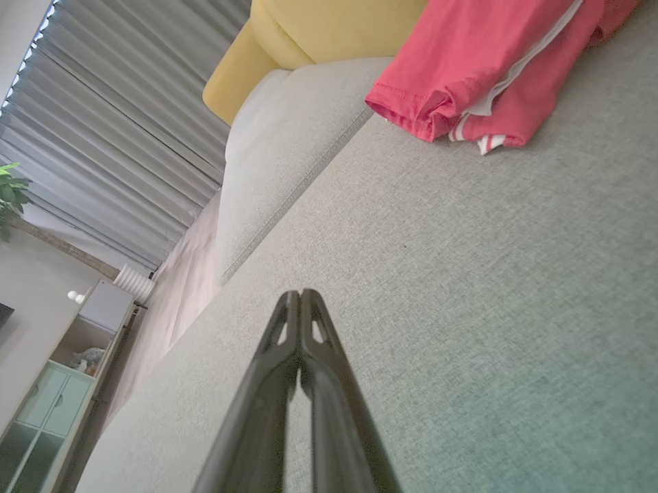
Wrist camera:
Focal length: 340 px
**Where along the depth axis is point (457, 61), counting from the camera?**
23.3 cm, roughly.

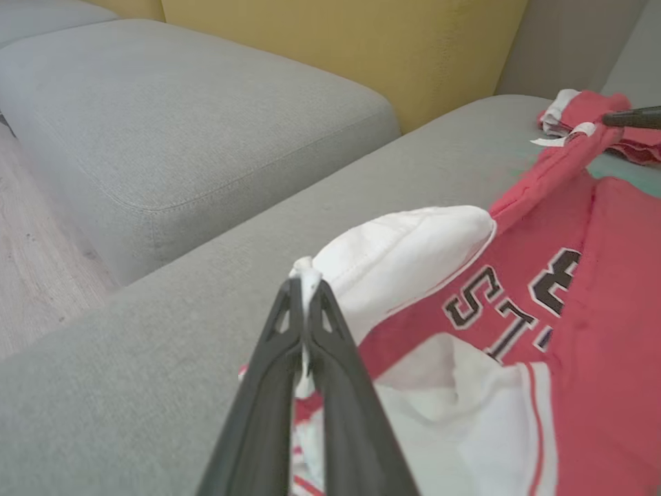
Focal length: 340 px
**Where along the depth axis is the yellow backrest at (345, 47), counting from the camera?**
74.4 cm, roughly.

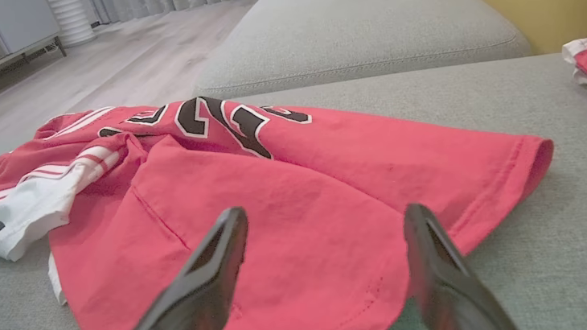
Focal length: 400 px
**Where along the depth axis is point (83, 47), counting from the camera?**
309.6 cm, roughly.

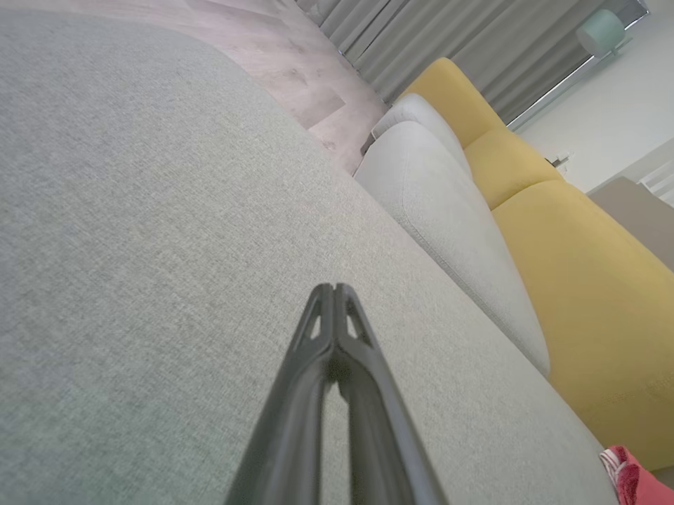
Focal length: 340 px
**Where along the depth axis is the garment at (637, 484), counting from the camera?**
41.5 cm, roughly.

